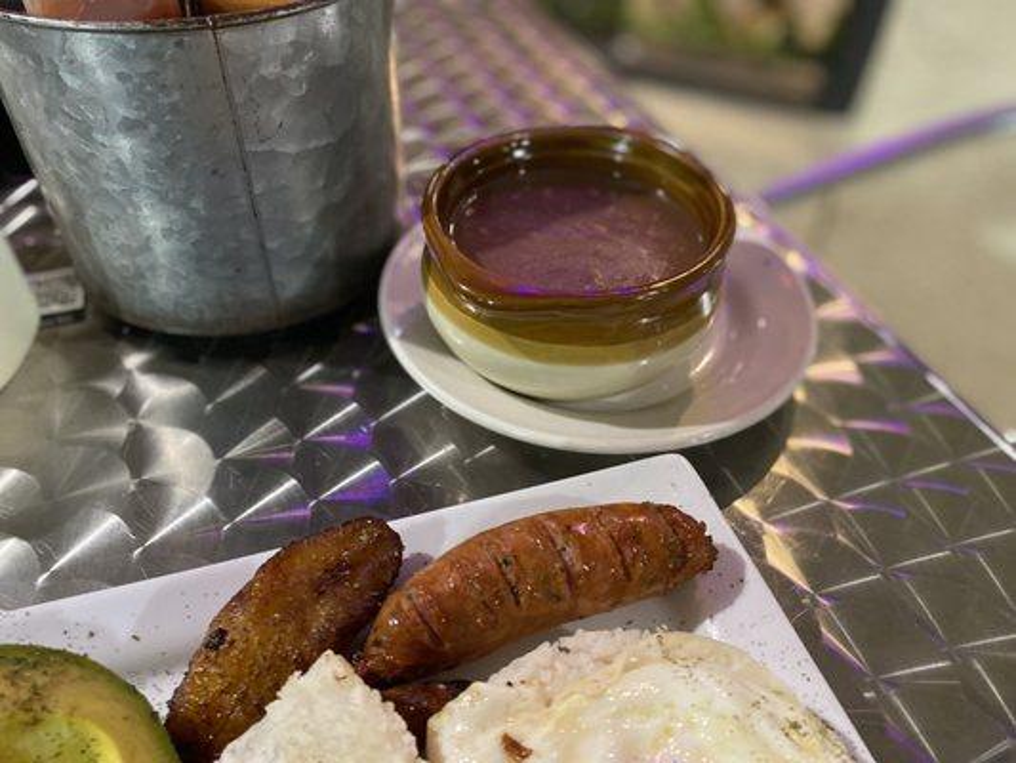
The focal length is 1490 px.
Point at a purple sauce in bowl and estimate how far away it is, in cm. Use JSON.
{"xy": [576, 229], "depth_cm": 53.4}
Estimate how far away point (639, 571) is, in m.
0.46
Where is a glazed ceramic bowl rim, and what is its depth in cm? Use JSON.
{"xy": [506, 287], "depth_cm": 48.9}
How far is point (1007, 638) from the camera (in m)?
0.48
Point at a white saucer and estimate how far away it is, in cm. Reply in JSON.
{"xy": [679, 422], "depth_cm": 51.5}
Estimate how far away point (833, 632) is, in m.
0.48
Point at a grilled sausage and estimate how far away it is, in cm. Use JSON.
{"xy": [530, 584], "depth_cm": 44.9}
